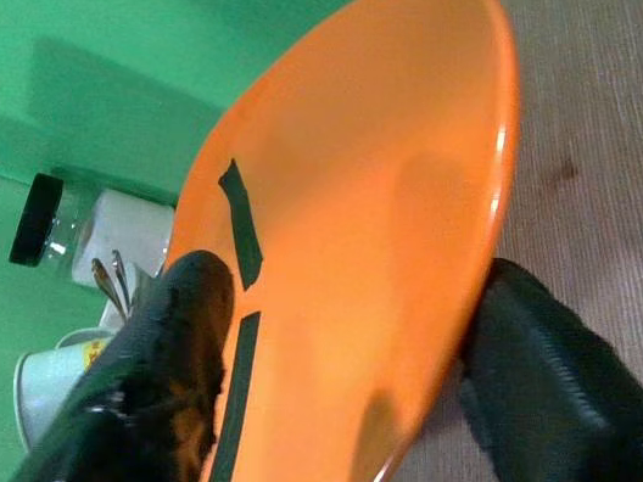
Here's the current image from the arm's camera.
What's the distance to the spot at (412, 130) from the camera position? Approx. 129 millimeters
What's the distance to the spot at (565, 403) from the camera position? Approx. 66 millimeters
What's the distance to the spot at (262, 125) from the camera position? Approx. 221 millimeters
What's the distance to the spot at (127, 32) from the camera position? Approx. 304 millimeters
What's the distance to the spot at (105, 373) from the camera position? Approx. 64 millimeters
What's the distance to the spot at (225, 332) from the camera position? Approx. 91 millimeters
